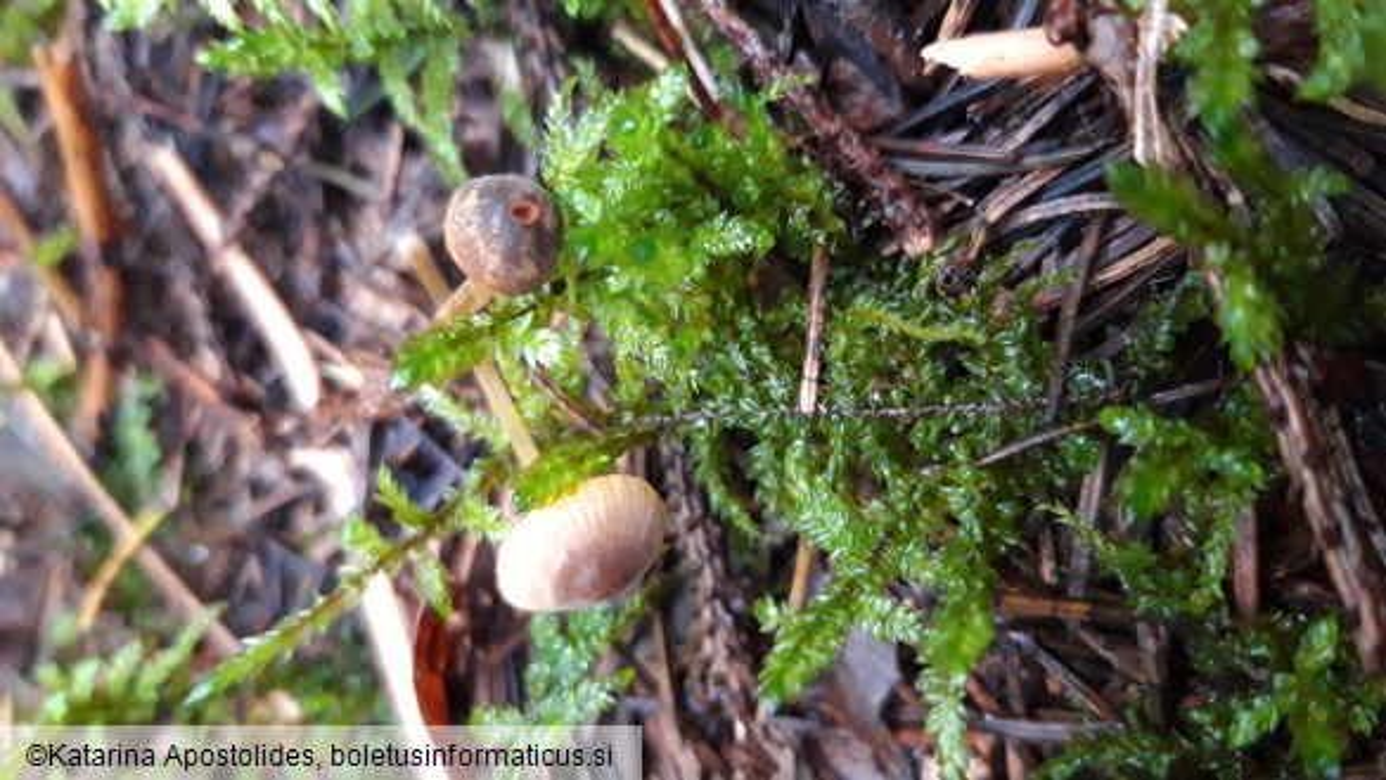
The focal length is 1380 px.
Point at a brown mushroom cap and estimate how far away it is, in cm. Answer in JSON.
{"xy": [581, 546], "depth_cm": 10.7}
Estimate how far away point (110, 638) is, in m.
0.13
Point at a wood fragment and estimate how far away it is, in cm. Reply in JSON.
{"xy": [77, 141], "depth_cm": 13.4}
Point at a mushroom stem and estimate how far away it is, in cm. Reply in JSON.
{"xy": [484, 368], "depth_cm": 11.1}
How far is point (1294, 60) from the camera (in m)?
0.09
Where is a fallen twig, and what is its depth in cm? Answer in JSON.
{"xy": [242, 280], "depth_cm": 13.4}
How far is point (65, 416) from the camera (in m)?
0.14
